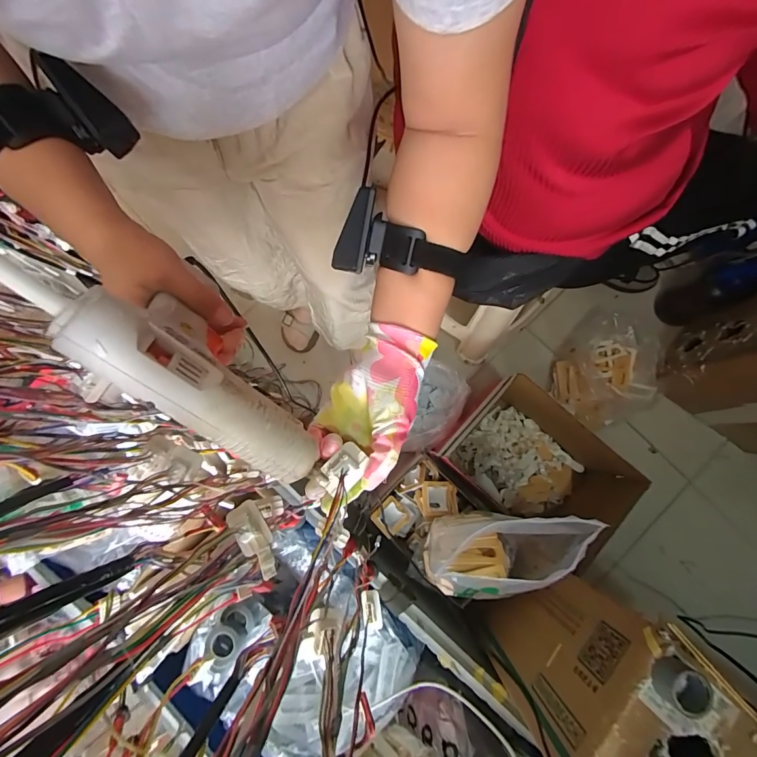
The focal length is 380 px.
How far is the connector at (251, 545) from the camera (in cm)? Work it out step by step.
Edge pixels: (236, 507), (275, 575)
Actual span ≈ 6.9 cm
Span in the image = √((275 − 236)² + (575 − 507)²) = 78 px
Depth = focal length × actual span / span in the image = 380 × 6.9 / 78 = 33.6 cm
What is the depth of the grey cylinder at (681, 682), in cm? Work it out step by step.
Edge pixels: (653, 664), (710, 707)
Actual span ≈ 8.2 cm
Span in the image = √((710 − 653)² + (707 − 664)²) = 71 px
Depth = focal length × actual span / span in the image = 380 × 8.2 / 71 = 43.9 cm
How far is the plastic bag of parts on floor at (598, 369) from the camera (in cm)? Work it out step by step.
Edge pixels: (597, 307), (597, 430)
Actual span ≈ 34.1 cm
Span in the image = 430 − 307 = 123 px
Depth = focal length × actual span / span in the image = 380 × 34.1 / 123 = 105.3 cm
